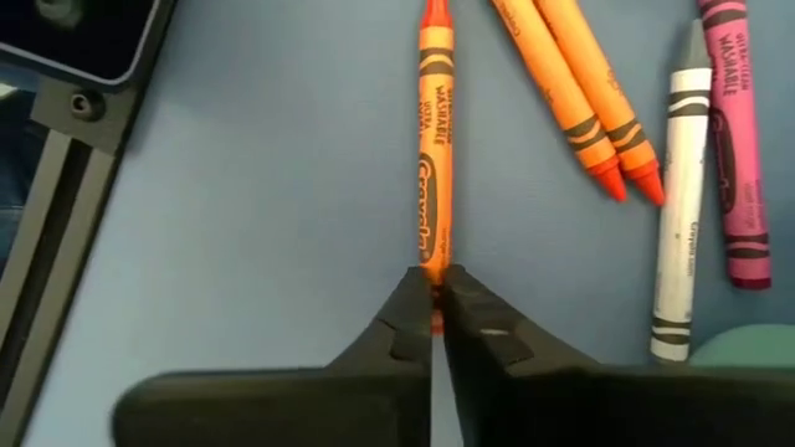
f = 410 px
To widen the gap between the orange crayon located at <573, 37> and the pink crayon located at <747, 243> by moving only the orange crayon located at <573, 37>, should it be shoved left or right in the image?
left
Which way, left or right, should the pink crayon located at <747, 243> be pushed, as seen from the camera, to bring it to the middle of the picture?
left
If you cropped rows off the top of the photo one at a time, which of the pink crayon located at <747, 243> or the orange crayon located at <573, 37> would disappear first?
the orange crayon
